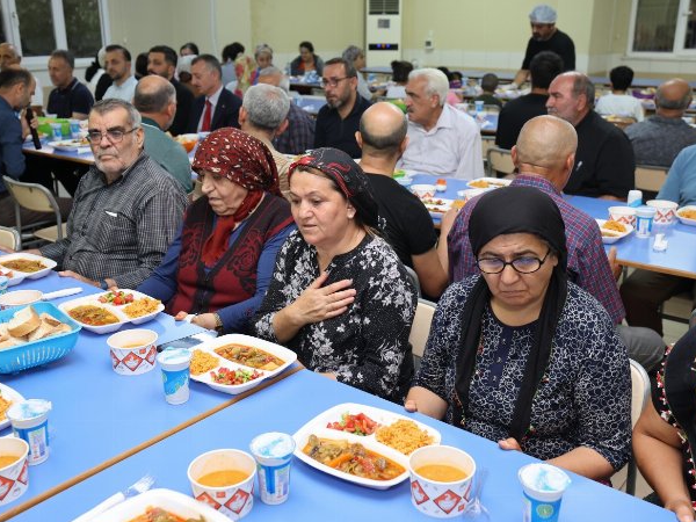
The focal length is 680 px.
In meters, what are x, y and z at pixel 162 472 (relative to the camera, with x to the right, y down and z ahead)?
(-0.42, 0.48, 1.51)

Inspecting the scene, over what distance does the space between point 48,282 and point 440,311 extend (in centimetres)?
167

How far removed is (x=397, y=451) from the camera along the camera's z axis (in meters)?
1.55

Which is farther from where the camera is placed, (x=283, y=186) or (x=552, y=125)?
(x=283, y=186)

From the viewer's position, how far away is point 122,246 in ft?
10.3

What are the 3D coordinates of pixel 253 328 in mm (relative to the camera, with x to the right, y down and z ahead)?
(-354, 254, 2517)

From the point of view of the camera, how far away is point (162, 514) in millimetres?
1294

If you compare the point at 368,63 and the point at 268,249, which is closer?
the point at 268,249

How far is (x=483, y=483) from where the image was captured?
4.79 ft

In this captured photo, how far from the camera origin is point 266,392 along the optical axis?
1.88 meters

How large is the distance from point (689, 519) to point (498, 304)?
27.4 inches

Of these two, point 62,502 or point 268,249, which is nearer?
point 62,502

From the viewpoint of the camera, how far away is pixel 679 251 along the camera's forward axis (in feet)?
10.3

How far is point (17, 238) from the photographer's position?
3.22m

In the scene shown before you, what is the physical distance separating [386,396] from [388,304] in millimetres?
291

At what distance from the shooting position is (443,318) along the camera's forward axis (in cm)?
195

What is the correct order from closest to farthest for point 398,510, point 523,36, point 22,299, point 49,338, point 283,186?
point 398,510 < point 49,338 < point 22,299 < point 283,186 < point 523,36

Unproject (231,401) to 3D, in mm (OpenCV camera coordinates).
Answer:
(-317, 383, 1823)

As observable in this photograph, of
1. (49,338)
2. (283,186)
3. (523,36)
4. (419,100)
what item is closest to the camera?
(49,338)

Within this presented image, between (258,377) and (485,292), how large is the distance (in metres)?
0.67

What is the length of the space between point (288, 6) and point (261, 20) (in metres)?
0.66

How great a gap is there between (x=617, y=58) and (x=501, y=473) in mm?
11163

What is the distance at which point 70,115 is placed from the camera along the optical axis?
7.39 m
